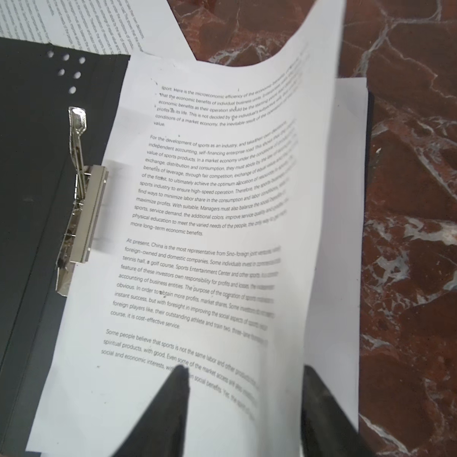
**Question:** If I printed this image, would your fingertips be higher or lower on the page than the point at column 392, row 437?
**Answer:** In the image, the fingertips appear higher than the point at column 392, row 437.

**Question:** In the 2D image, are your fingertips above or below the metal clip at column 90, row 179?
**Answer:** In the 2D image, the fingertips are below the metal clip at column 90, row 179.

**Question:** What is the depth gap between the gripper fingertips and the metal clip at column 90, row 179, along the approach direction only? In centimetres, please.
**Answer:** Looks like 12.7 cm.

